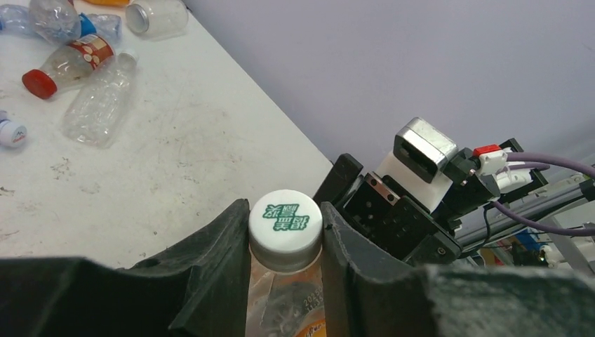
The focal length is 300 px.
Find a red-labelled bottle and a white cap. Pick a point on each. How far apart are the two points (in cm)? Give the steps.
Red-labelled bottle: pixel (69, 66), depth: about 47.6 cm
White cap: pixel (285, 215), depth: about 12.2 cm
Gap in the image plane: about 40.1 cm
Depth gap = 47.6 - 12.2 = 35.4 cm
Straight-line distance = sqrt(gap in the image plane^2 + depth gap^2) = sqrt(40.1^2 + 35.4^2) = 53.5 cm
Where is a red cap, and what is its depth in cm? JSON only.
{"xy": [40, 84], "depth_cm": 44.4}
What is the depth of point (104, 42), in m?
0.53
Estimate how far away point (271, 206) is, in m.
0.12
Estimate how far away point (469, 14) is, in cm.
60.8
